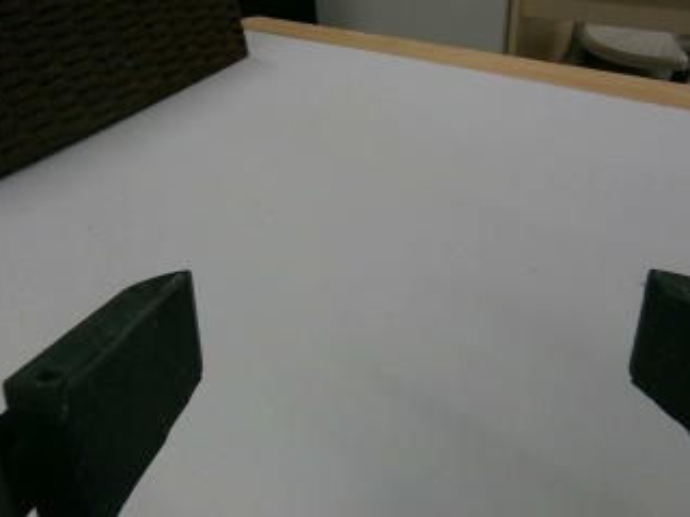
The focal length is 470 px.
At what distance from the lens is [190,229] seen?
31.8cm

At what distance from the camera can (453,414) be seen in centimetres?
19.7

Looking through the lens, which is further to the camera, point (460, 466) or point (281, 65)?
point (281, 65)

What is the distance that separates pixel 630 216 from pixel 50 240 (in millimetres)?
376

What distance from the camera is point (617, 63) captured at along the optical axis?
1617mm

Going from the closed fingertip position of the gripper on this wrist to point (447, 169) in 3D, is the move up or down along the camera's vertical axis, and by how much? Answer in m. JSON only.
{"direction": "up", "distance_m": 0.070}

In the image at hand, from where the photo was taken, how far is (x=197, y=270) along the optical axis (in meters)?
0.288

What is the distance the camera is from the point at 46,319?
275 millimetres

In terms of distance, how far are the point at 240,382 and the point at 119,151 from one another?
0.279 m

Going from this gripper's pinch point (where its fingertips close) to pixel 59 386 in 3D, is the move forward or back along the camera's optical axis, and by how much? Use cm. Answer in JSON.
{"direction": "back", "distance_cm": 5.1}

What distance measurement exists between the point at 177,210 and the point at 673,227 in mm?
316

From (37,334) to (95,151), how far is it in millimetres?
207

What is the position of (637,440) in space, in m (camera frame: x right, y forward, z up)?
(0.115, 0.177, -0.072)

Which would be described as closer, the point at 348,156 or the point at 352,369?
the point at 352,369

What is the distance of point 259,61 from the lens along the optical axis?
52.6cm

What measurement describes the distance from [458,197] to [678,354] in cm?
23.3

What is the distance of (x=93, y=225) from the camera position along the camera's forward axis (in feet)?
1.109

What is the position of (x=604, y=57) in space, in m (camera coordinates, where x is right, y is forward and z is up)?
(0.886, 1.536, 0.687)

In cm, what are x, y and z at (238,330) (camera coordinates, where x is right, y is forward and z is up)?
(-5.5, 24.9, -3.8)

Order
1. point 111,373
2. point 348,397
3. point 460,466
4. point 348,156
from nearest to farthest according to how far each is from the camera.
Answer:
point 111,373 → point 460,466 → point 348,397 → point 348,156

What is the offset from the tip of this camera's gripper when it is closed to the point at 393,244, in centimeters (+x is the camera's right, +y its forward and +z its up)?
(1.4, 16.8, 1.5)

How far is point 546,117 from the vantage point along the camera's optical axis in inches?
14.21

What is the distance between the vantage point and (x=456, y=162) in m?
0.333

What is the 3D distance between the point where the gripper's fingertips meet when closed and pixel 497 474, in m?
0.109

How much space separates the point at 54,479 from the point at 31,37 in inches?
16.87

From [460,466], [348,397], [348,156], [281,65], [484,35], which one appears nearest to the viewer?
[460,466]

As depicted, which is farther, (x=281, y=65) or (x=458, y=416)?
(x=281, y=65)
